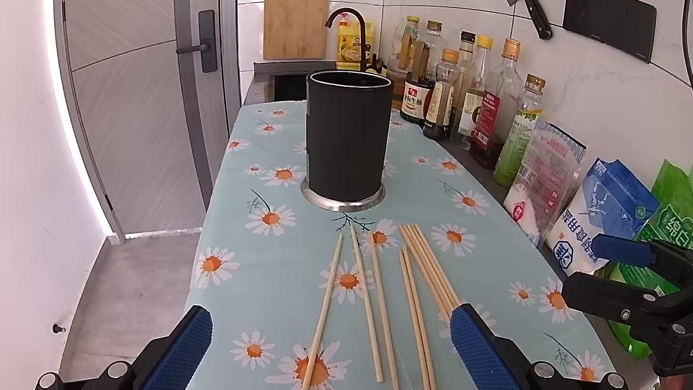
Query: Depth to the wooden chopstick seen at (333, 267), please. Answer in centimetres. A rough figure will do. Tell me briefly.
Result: Around 31 centimeters.
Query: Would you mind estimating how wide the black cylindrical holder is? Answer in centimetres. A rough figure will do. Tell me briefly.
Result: Just about 10 centimeters.
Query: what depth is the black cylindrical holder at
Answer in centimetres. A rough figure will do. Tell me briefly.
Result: About 30 centimeters.
